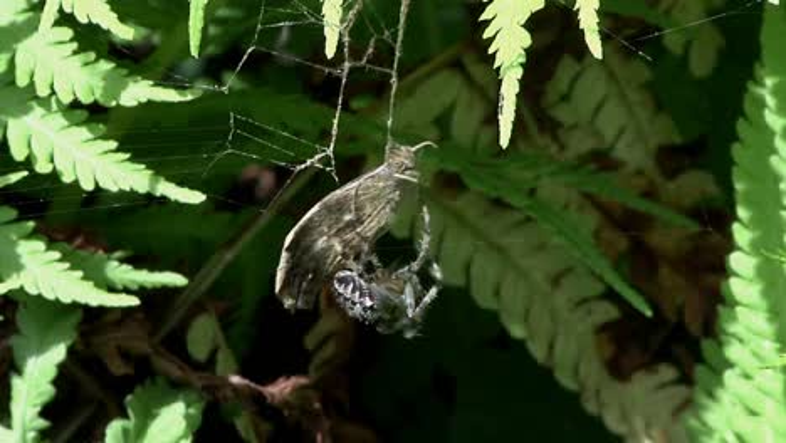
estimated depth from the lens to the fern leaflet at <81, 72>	28.9 cm
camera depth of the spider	32.2 cm
